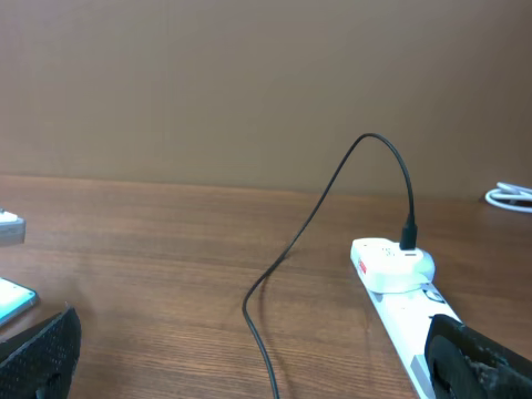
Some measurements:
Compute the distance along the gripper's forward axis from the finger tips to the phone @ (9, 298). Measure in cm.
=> The phone @ (9, 298) is 21.8 centimeters ahead.
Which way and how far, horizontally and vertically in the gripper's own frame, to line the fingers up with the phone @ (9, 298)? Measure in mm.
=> It's 254 millimeters left and 176 millimeters down in the gripper's frame.
